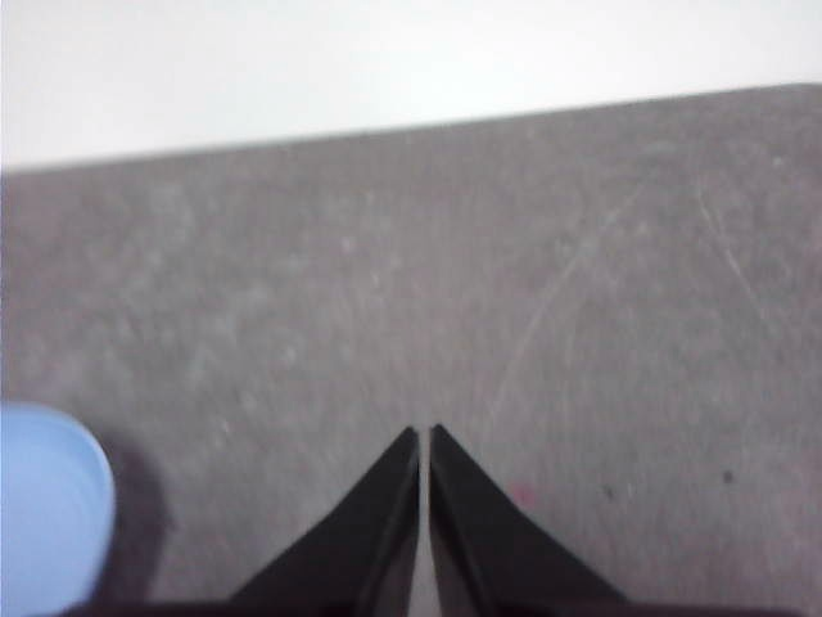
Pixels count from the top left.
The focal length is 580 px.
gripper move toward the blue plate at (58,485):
0.174 meters to the left, 0.108 meters down, 0.125 meters forward
